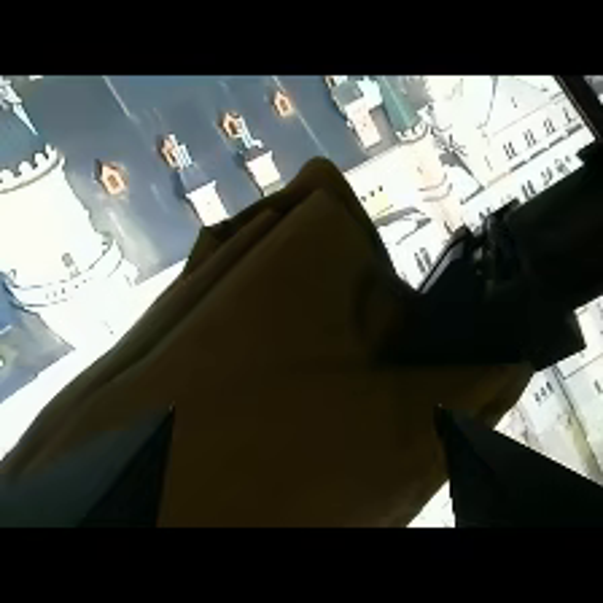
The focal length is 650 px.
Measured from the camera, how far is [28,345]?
31.6 centimetres

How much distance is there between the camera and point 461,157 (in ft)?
1.400

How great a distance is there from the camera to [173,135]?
35.8 centimetres

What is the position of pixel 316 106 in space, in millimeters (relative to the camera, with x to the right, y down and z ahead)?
(21, -125, 392)

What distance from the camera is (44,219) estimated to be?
0.328 metres

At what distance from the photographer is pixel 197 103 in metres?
0.366

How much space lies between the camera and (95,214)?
0.336 m

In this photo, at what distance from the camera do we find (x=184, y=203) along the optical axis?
0.353m

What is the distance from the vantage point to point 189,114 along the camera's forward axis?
1.191ft

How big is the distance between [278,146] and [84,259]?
130 millimetres

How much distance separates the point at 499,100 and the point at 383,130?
0.092 m

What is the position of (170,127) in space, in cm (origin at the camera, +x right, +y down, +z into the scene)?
(-6.1, -10.2, 35.8)

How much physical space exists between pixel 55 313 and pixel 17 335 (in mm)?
20

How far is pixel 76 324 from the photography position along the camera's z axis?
1.058ft

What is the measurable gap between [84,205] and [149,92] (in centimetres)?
7.6

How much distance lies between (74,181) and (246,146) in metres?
0.098

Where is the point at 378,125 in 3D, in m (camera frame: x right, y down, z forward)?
(0.061, -0.118, 0.406)

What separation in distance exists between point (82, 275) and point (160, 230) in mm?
48
